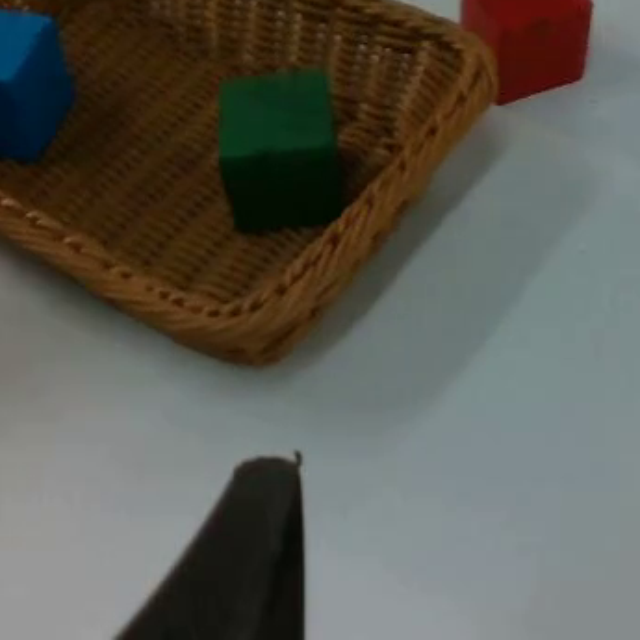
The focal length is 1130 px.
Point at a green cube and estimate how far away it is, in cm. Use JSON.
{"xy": [281, 158], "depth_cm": 46.7}
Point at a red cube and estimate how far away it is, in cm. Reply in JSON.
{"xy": [524, 4], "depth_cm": 53.7}
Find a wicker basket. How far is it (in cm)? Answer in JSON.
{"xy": [169, 8], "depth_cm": 59.3}
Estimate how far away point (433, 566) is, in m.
0.408
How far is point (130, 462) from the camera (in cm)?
44.4
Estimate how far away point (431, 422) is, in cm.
44.8
